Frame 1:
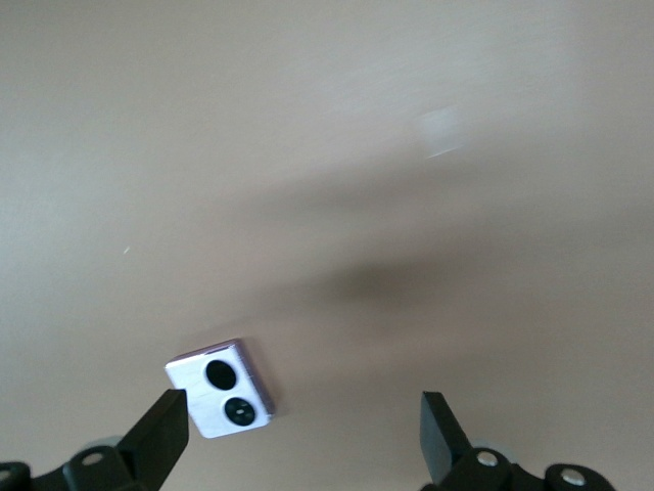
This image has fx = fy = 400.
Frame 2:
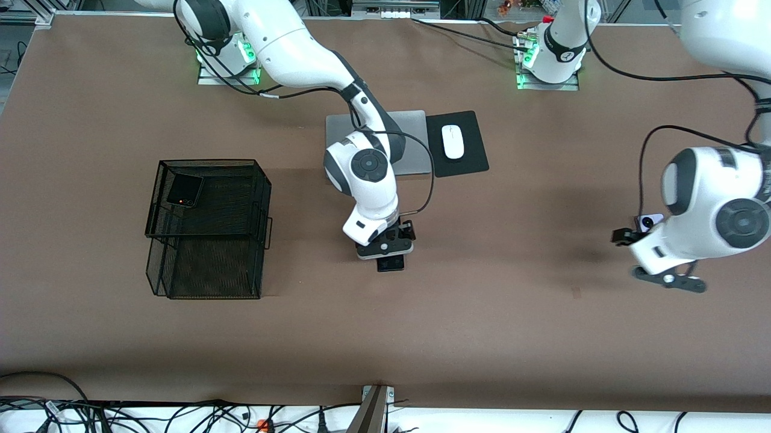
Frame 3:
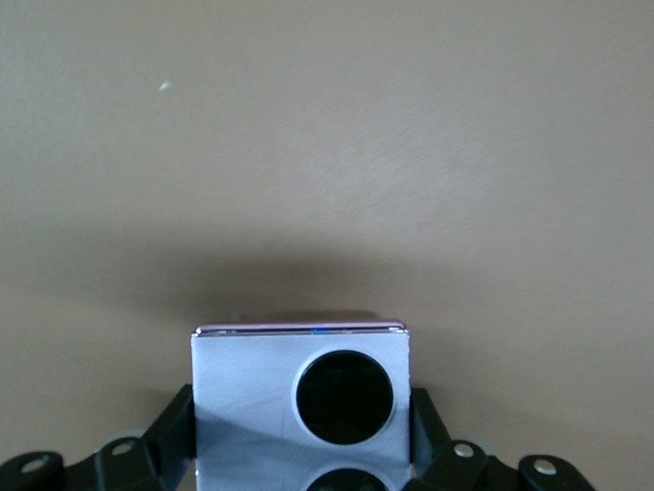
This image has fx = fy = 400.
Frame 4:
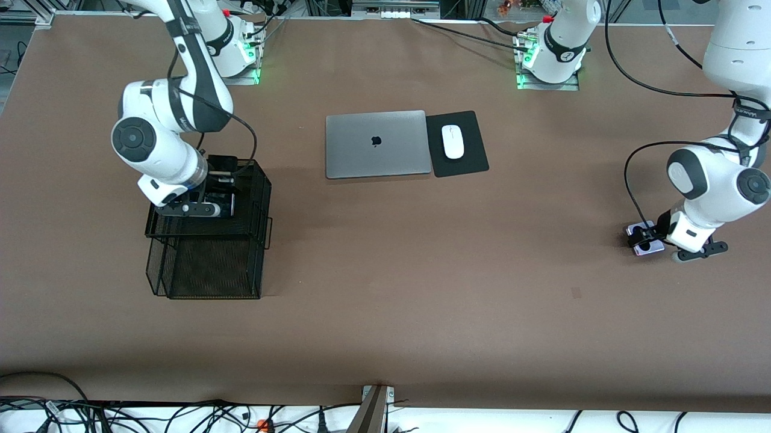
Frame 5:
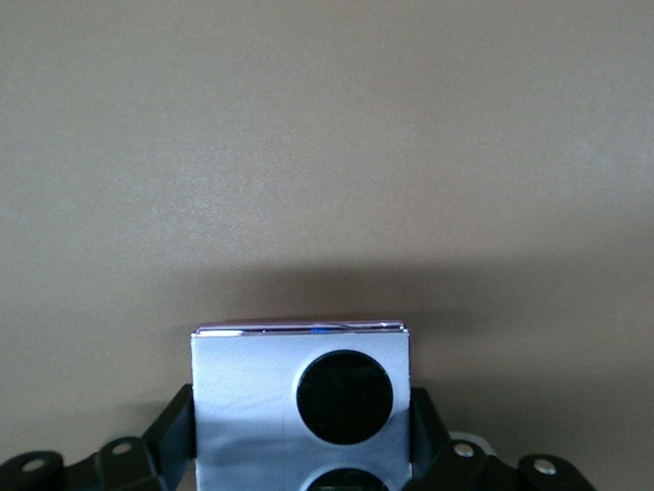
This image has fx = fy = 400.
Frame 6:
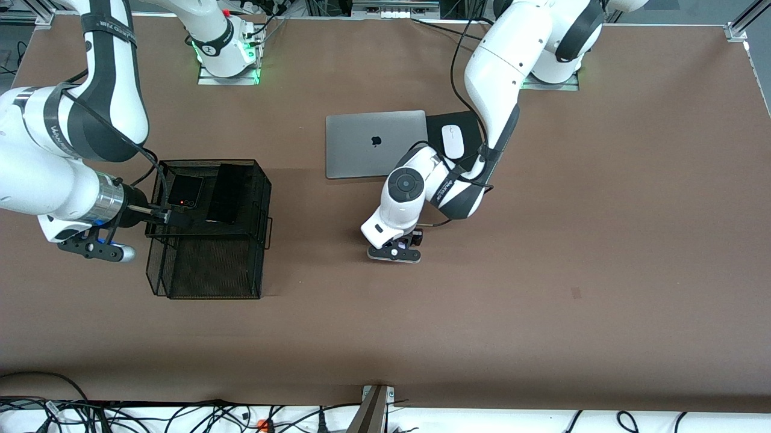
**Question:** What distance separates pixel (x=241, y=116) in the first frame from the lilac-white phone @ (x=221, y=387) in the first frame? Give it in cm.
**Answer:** The distance from pixel (x=241, y=116) in the first frame to the lilac-white phone @ (x=221, y=387) in the first frame is 23.3cm.

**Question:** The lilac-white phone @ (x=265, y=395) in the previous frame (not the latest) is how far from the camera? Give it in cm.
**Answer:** Looking through the camera, the lilac-white phone @ (x=265, y=395) in the previous frame (not the latest) is about 12.9cm away.

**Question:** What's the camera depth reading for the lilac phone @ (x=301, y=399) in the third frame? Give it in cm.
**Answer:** The lilac phone @ (x=301, y=399) in the third frame is at a depth of 12.7cm.

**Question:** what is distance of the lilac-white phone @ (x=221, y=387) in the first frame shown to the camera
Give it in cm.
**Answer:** Measured from the camera, the lilac-white phone @ (x=221, y=387) in the first frame shown is 35.5cm away.

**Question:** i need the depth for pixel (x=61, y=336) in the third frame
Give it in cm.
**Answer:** The distance from the camera to pixel (x=61, y=336) in the third frame is 16.3cm.

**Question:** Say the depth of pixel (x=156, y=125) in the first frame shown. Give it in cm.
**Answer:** Seen from the camera, pixel (x=156, y=125) in the first frame shown lies at a depth of 31.0cm.

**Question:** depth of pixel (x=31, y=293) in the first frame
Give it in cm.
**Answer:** In camera coordinates, pixel (x=31, y=293) in the first frame has a depth of 37.7cm.

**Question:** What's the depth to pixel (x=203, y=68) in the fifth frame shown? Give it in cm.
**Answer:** As far as I can tell, pixel (x=203, y=68) in the fifth frame shown is 15.2cm from the camera.

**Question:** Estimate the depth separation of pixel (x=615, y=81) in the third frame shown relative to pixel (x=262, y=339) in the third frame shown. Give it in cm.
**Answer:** The depth offset of pixel (x=615, y=81) in the third frame shown relative to pixel (x=262, y=339) in the third frame shown is 2.7cm.

